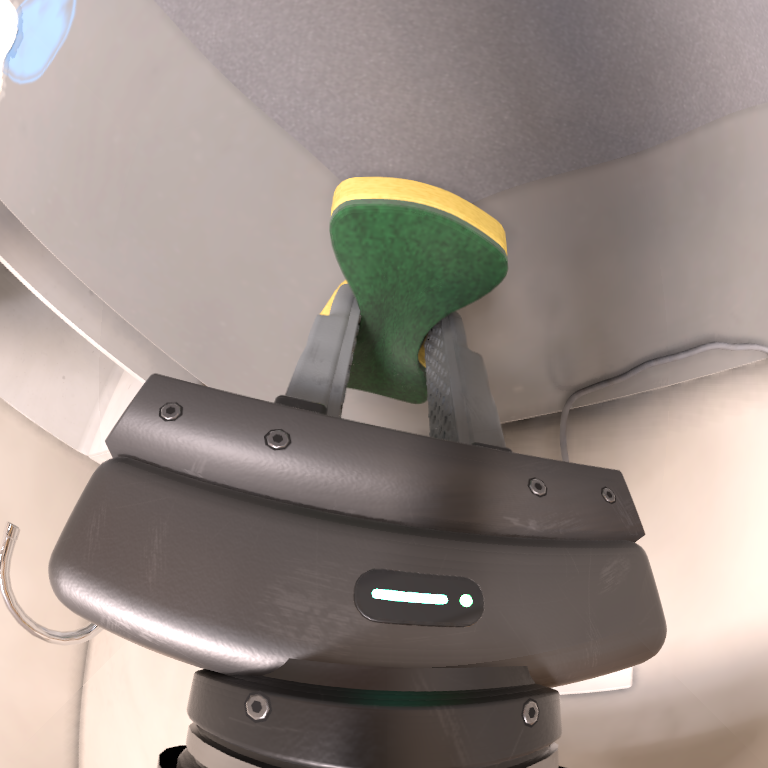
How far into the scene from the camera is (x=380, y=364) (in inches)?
6.33

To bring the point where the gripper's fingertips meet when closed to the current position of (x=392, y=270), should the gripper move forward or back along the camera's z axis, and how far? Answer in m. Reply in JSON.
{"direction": "back", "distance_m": 0.032}

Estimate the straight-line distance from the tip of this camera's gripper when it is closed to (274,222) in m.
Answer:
0.09

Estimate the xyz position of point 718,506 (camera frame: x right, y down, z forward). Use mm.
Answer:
(273, 100, 194)

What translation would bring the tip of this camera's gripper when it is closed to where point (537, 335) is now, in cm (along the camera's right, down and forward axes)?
(9.6, -0.4, 7.4)

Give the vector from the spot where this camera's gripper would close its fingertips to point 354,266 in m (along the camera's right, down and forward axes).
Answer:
(-0.015, -0.010, -0.036)

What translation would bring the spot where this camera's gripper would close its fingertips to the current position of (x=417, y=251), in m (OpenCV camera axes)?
(0.006, -0.015, -0.038)

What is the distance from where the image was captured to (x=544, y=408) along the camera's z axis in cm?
29.1

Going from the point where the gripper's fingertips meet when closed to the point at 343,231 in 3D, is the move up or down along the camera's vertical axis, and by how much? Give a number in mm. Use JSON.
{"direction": "up", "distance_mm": 19}

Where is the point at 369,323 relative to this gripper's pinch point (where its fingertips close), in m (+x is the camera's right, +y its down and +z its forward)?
(-0.011, 0.006, -0.016)

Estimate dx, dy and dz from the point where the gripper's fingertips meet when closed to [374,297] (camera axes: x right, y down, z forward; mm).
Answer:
(-9, -2, -25)

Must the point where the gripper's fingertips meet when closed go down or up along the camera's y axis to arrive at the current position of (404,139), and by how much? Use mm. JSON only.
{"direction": "up", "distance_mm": 79}

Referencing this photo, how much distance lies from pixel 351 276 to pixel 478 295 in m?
0.04

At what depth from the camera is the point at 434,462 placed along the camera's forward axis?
6.5 centimetres

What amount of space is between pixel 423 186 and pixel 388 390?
0.312ft

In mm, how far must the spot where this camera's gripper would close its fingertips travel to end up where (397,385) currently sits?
35

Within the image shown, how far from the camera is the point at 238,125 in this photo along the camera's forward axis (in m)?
0.13

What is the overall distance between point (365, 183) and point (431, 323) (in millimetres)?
56

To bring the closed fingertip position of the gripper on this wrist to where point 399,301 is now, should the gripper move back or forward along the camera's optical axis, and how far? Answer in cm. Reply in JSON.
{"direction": "back", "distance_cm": 2.0}

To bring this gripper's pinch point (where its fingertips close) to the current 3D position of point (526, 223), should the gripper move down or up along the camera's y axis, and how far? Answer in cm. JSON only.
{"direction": "up", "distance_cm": 5.3}
